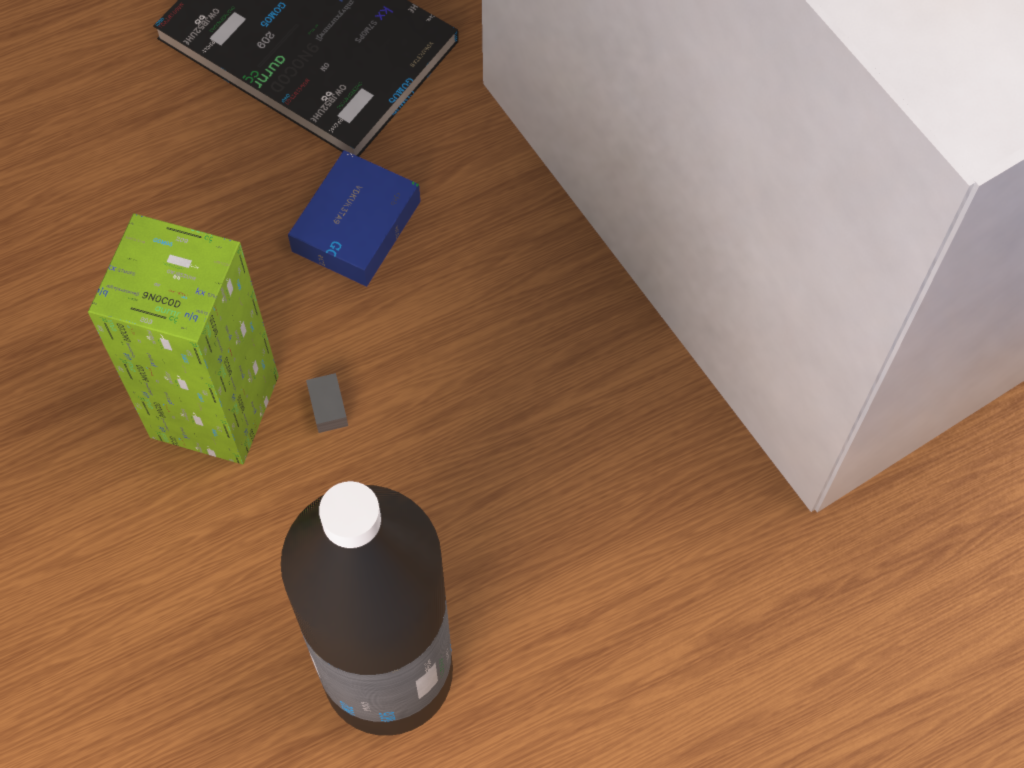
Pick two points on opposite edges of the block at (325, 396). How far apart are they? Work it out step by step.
True size ≈ 3.9 cm
Edges: (321, 377), (333, 429)
Apparent size = sqrt((333 - 321)^2 + (429 - 377)^2) = 53 px
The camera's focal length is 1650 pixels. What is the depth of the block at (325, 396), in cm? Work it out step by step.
Depth = focal length * true size / apparent size = 1650 * 3.9 / 53 = 121.4 cm
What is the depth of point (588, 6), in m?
1.05
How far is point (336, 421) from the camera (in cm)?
117.9
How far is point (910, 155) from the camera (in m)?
0.80
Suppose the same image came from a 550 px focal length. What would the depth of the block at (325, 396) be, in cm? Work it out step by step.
Depth = focal length * true size / apparent size = 550 * 3.9 / 53 = 40.5 cm
